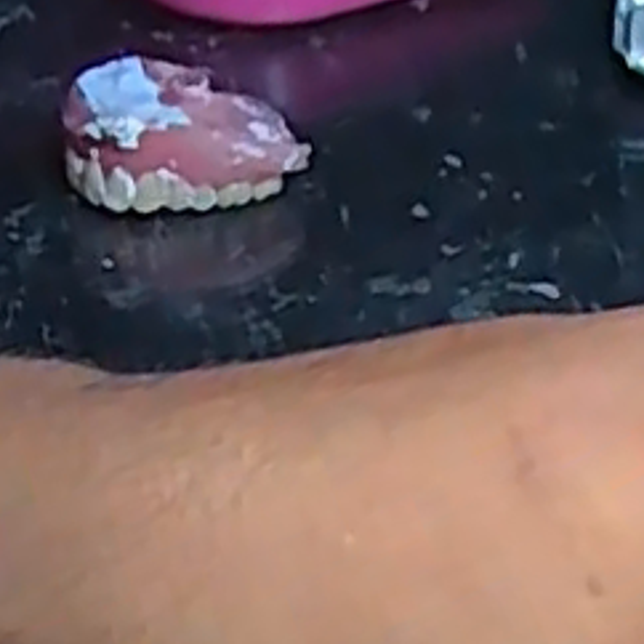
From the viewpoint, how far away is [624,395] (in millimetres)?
158

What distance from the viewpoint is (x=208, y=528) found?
163 millimetres

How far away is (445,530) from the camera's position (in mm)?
156

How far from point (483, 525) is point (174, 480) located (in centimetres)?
3.6

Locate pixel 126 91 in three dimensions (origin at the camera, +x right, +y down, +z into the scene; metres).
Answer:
(-0.050, -0.058, 0.374)

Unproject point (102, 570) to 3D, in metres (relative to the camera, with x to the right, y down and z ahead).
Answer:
(-0.025, 0.028, 0.166)

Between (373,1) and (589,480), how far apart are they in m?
0.350

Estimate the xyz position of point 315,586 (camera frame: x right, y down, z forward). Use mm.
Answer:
(-1, 28, 158)

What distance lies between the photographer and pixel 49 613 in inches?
6.57

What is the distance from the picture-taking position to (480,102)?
16.88 inches

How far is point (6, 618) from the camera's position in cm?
16.8

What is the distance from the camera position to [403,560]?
0.513 feet

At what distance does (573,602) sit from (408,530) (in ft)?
0.061

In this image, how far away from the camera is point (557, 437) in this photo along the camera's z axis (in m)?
0.157

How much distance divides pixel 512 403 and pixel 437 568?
0.78 inches

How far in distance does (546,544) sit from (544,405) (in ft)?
0.053

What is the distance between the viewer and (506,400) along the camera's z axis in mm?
161
